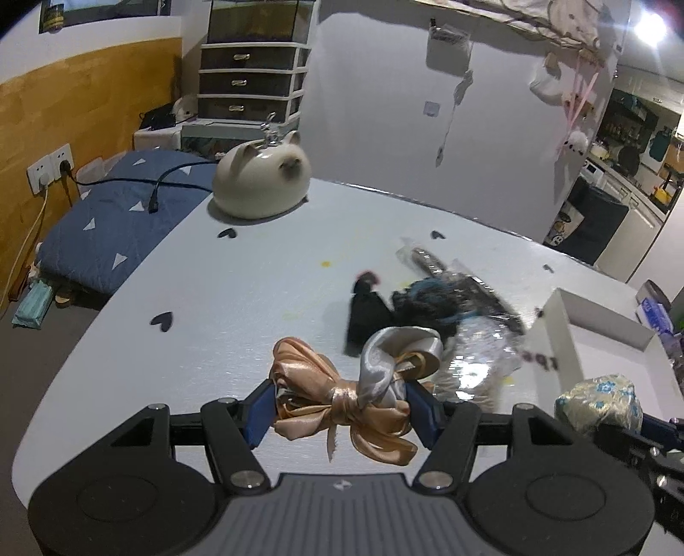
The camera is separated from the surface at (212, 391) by 28.3cm.
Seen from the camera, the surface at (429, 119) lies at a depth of 98.7cm.
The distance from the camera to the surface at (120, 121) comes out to 74.0cm.
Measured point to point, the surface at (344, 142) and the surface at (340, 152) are 4.3cm apart.
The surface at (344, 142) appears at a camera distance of 111.4cm.
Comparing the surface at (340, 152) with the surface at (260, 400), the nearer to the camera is the surface at (260, 400).
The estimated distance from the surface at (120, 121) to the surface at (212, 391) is 106.2cm.
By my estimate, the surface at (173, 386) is 27.7cm from the camera.
